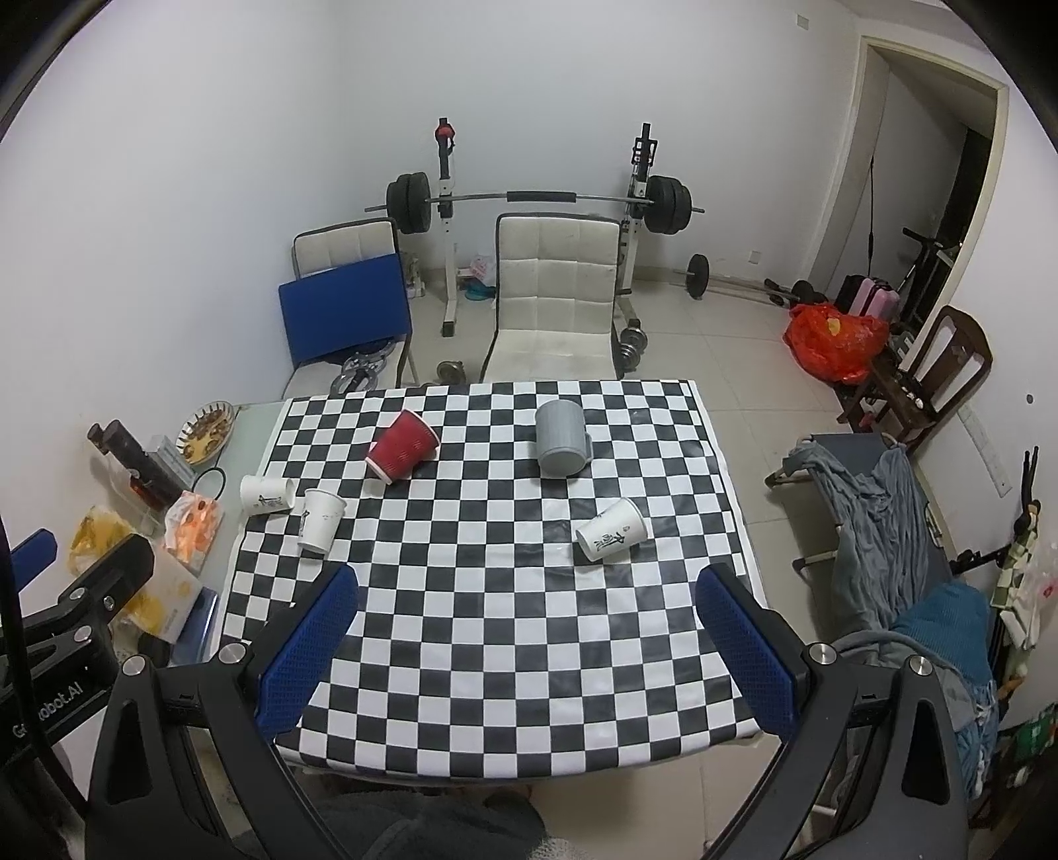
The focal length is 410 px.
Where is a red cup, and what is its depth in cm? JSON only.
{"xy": [402, 444], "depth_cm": 66.0}
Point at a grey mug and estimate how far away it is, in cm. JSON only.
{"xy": [559, 437], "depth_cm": 65.5}
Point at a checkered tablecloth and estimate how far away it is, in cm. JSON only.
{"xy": [503, 636], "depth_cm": 53.8}
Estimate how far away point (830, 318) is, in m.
1.853
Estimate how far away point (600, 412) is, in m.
0.795
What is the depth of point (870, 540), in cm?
109.2
